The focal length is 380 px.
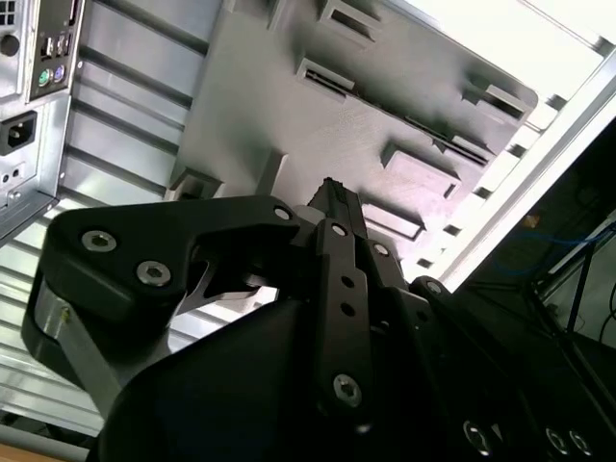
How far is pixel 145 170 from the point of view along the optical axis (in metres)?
0.31

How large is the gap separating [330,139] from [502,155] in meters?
0.13

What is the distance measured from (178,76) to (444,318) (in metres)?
0.24

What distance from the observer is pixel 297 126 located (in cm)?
27.5

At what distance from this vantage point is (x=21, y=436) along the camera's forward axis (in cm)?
83.8

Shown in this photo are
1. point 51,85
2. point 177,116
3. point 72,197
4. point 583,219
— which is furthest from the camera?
point 583,219

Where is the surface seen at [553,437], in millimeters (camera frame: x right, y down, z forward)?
(53, 45, 81)

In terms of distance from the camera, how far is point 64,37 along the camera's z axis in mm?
231

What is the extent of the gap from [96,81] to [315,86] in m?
0.16

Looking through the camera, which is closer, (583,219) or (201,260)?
(201,260)

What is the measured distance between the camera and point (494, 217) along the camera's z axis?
0.32 metres

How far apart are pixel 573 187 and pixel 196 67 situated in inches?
49.77

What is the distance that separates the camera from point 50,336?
8.2 cm

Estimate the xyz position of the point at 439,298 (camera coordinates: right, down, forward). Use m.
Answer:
(0.041, 0.022, 0.118)

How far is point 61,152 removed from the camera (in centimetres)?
29.2

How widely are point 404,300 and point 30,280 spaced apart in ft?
1.35

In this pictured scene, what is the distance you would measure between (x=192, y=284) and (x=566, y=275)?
138.7 centimetres

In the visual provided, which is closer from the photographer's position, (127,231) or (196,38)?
(127,231)

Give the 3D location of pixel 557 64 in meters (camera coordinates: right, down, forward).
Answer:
(0.167, -0.109, 0.251)

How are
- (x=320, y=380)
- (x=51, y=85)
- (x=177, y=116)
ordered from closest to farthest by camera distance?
(x=320, y=380)
(x=51, y=85)
(x=177, y=116)

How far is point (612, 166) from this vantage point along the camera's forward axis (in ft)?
3.62

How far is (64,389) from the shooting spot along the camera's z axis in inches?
18.34

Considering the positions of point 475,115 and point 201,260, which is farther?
point 475,115
